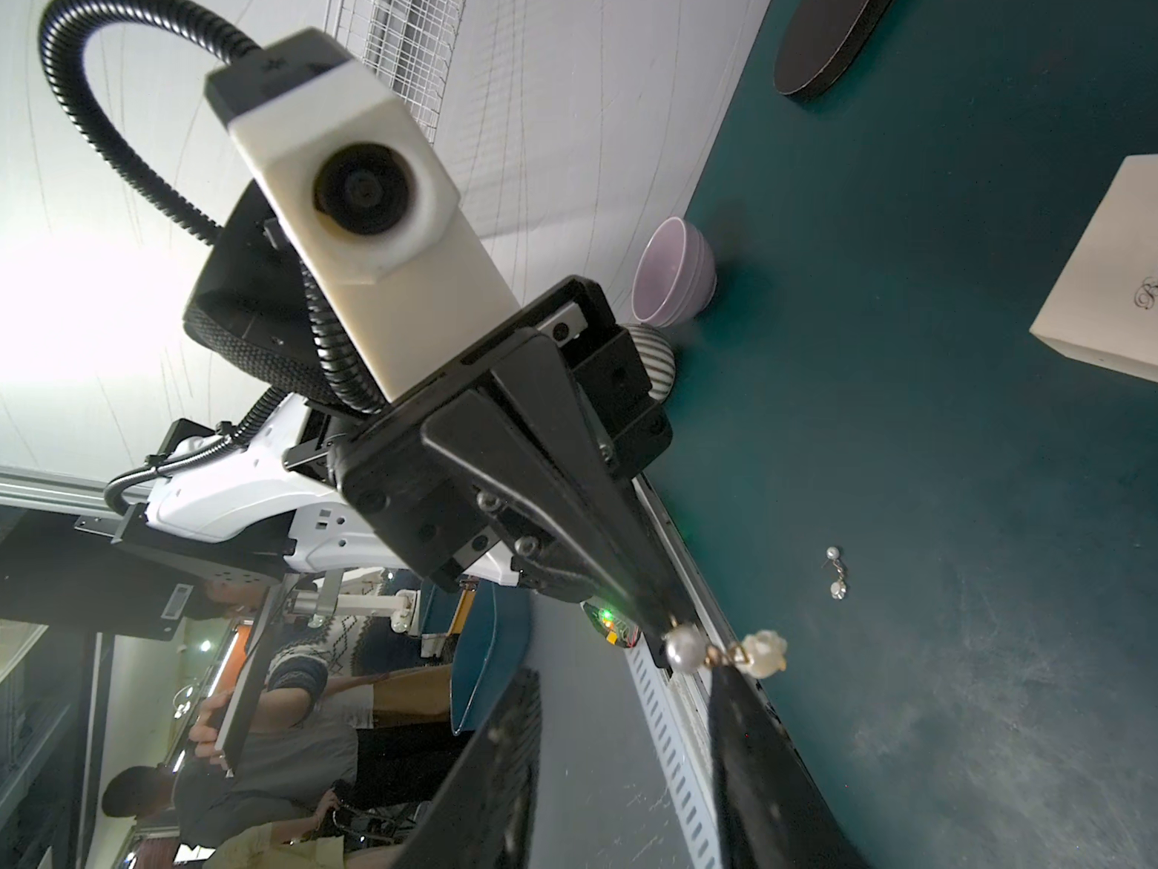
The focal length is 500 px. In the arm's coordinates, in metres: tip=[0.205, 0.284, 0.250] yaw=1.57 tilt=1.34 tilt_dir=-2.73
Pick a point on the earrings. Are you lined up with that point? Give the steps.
Earrings: pixel (686, 648)
Going straight down, the gripper lands at: (1147, 761)
Error right in the picture ≈ 0.012 m (as if seen from straight overhead; perspective puts the point's pixel left of the landing spot)
Error up in the picture ≈ 0.008 m
Picture right, in the arm's axes = (cos(yaw), sin(yaw)) = (cos(1.57), sin(1.57)) = (0.001, 1.000)
Picture up, in the arm's axes = (-sin(yaw), cos(yaw)) = (-1.000, 0.001)
Move = error right × picture right + error up × picture up = 0.012 × (0.001, 1.000) + 0.008 × (-1.000, 0.001) = (-0.008, 0.012) m
Target = tip + move = (0.205, 0.284) + (-0.008, 0.012) = (0.197, 0.296) m
Length of the move = √((-0.008)² + 0.012²) = 0.014 m
Lined up (within 0.02 m)? 0.014 < 0.02, so yes
